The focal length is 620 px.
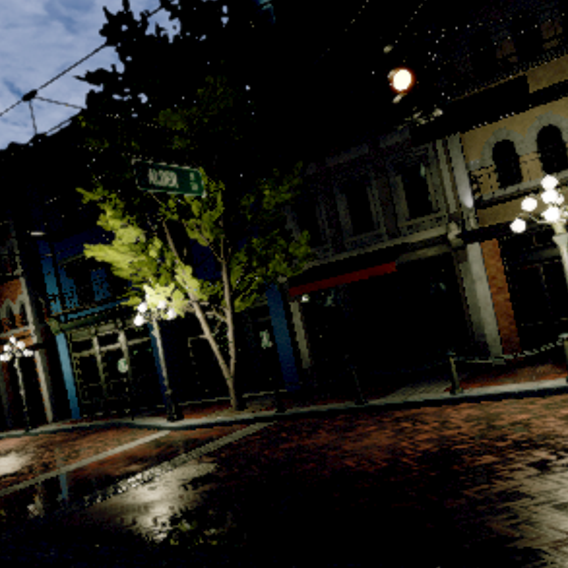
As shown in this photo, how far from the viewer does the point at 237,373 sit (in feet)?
54.4

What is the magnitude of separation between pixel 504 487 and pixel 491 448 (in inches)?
70.6

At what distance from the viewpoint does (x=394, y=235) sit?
1790 centimetres

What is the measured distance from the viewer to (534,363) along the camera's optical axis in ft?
51.3

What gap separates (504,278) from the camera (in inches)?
653

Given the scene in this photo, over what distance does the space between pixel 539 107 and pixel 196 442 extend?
11.4 metres

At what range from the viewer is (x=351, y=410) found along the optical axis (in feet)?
44.5

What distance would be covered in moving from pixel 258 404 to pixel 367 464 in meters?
8.49

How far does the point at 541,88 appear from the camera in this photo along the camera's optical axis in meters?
16.4

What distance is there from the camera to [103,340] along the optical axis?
23.2 m

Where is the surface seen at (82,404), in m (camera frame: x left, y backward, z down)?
(8.19, -23.79, 4.92)

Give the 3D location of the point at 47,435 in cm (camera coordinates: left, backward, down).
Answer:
(850, -2079, 547)

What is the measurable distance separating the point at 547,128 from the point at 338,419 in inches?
349

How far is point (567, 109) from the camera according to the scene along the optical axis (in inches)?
638

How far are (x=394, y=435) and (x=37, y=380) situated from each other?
784 inches

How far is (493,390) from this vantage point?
12.6m

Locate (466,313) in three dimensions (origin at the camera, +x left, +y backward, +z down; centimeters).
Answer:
(-453, -1711, 86)

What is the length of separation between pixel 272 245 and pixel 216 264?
5729 millimetres
